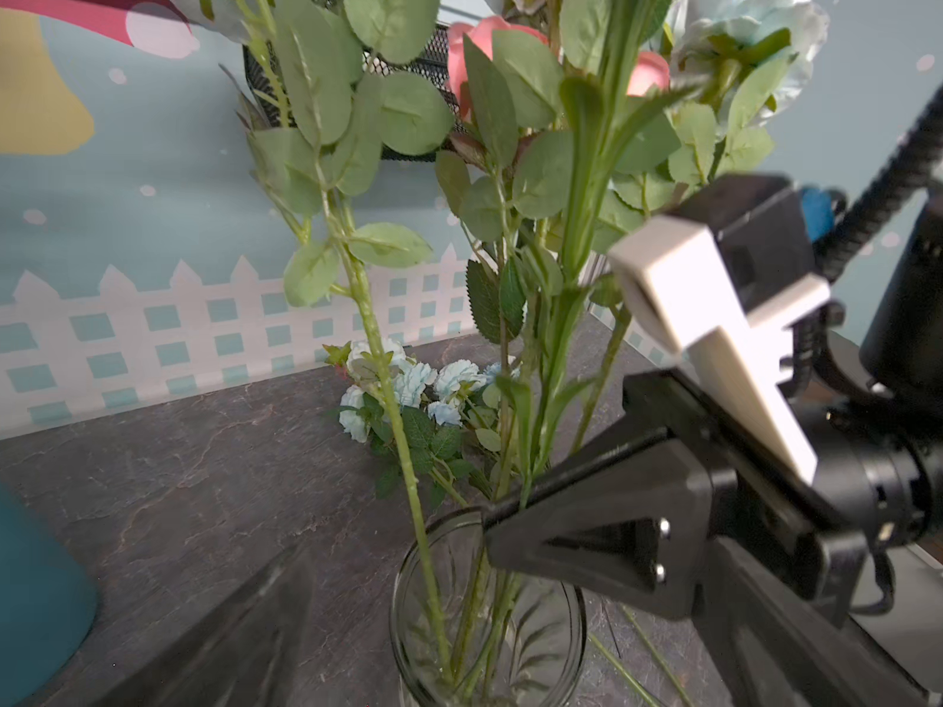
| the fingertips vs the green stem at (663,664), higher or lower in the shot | higher |
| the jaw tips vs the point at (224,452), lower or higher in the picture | lower |
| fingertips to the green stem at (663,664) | 15.3 centimeters to the right, 34.6 centimeters down and 14.8 centimeters forward |
